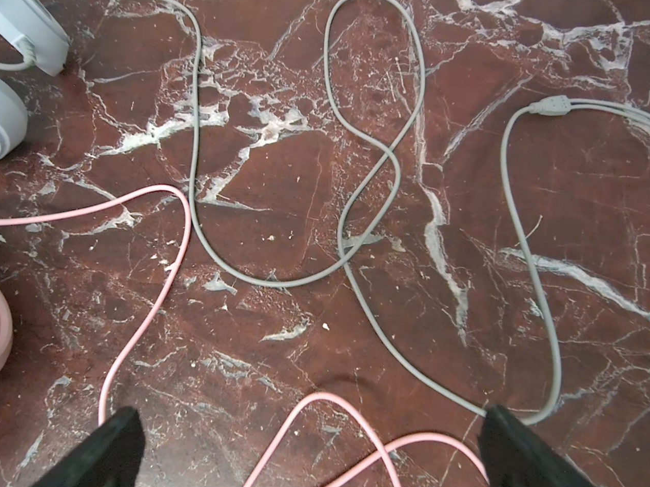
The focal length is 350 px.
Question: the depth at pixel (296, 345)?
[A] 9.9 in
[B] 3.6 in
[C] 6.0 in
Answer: [A] 9.9 in

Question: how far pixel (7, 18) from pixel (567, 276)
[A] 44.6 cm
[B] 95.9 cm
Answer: [A] 44.6 cm

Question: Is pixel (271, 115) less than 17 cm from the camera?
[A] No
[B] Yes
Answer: [A] No

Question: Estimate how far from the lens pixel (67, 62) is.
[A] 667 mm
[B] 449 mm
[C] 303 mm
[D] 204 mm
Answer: [C] 303 mm

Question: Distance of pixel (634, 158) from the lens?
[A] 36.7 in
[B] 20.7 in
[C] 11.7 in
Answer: [C] 11.7 in

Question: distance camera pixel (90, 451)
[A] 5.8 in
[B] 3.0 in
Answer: [B] 3.0 in

